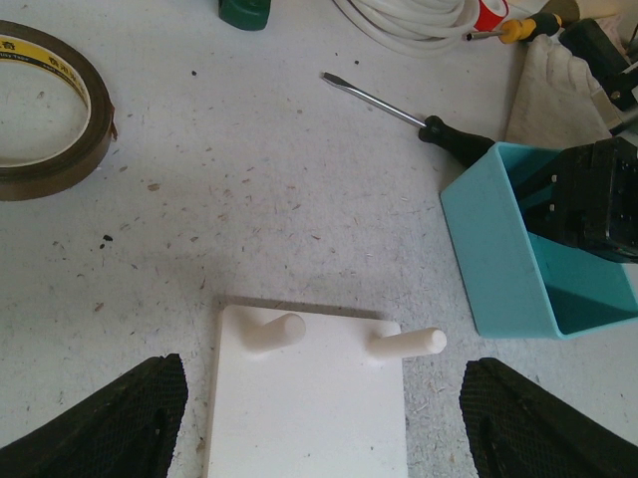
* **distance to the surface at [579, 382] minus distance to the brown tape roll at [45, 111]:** 122 mm.
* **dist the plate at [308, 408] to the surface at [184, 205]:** 142 mm.
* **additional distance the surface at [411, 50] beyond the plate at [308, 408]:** 170 mm.
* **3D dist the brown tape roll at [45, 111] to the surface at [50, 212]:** 64 mm.
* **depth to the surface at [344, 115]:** 325 mm.
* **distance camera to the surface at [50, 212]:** 207 mm.
